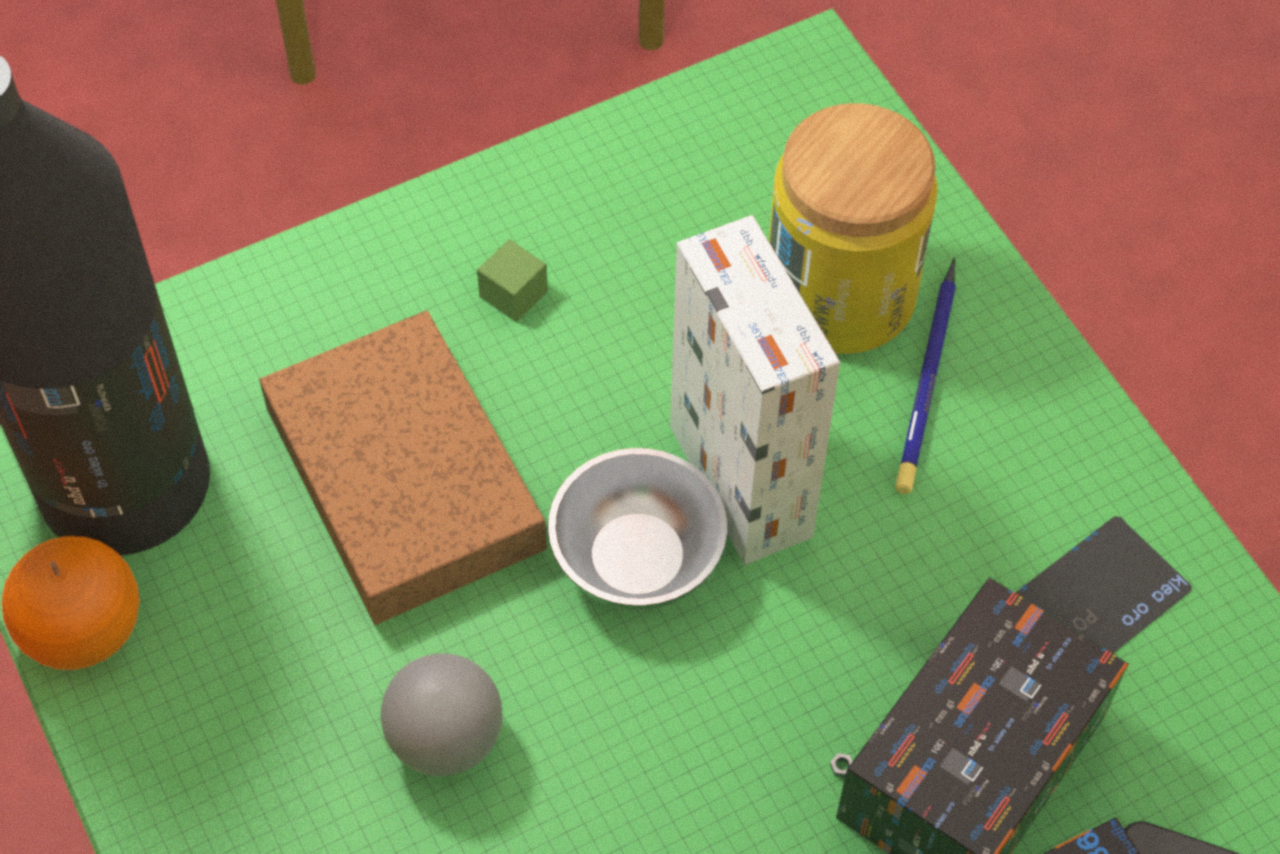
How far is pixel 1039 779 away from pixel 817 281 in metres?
0.279

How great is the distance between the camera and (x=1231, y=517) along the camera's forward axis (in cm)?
212.9

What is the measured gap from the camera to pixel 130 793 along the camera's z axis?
41.06 inches

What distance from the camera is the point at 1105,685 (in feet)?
3.316

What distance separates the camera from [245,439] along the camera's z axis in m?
1.144

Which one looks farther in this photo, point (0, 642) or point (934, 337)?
point (0, 642)

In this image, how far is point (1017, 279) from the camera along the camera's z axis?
3.940 ft

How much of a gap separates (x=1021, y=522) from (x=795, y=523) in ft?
0.392

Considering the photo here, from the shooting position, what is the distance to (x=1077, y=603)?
1.098m

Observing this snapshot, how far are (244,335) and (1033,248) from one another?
128.1cm

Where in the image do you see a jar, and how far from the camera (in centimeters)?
(855, 220), 107.6 centimeters

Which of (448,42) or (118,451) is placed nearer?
(118,451)

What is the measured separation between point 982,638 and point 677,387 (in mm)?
200

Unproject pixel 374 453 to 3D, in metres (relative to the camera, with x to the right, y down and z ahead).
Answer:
(-0.132, 0.013, 1.104)

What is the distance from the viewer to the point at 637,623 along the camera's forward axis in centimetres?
109.1

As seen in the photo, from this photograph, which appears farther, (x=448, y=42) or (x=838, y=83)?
(x=448, y=42)

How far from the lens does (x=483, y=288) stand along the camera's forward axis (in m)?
1.180

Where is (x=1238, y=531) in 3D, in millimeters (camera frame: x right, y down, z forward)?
(571, 100, 2121)
